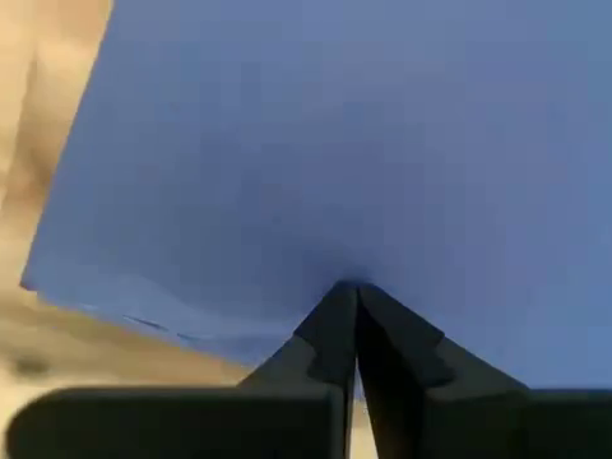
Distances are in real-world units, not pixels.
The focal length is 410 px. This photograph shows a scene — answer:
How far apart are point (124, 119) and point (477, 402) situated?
0.10 m

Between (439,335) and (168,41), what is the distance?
3.63 inches

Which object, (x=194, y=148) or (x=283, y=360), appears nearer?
(x=283, y=360)

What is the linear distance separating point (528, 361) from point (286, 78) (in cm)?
10.2

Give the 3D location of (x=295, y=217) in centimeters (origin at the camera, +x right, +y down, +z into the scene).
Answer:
(-0.3, -0.3, 10.7)

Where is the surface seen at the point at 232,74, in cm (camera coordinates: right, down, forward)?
(-1.8, -3.9, 10.5)

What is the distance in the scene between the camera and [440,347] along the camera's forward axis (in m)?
0.07

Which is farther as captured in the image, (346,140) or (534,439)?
(346,140)

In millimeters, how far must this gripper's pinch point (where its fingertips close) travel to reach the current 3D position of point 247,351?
33

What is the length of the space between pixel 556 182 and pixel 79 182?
124 mm

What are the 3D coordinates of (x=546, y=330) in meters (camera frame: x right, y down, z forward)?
(0.068, 0.029, 0.113)

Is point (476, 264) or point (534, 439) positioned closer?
point (534, 439)

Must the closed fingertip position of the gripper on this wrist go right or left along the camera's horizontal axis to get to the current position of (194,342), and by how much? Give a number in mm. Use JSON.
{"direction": "left", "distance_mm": 45}

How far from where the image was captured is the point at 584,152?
107mm

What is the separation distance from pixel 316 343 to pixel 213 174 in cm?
5.7

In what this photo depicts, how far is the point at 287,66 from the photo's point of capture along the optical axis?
0.10m

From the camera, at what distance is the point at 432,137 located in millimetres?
106

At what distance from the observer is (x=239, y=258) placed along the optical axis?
0.11 meters

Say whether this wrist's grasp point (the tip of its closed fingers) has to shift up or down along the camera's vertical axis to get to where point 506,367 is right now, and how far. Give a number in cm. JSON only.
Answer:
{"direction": "down", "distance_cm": 2.0}

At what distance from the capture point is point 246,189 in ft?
0.35

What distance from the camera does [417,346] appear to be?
6.8 centimetres

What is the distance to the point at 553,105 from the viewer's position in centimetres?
10.6

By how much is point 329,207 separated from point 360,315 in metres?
0.03

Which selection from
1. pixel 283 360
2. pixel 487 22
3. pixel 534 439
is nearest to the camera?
pixel 534 439

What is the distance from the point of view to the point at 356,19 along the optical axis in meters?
0.10

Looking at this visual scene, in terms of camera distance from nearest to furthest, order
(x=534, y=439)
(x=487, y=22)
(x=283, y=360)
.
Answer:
(x=534, y=439) → (x=283, y=360) → (x=487, y=22)

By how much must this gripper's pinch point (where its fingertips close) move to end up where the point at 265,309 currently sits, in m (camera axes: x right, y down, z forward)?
(-0.025, 0.002, 0.002)
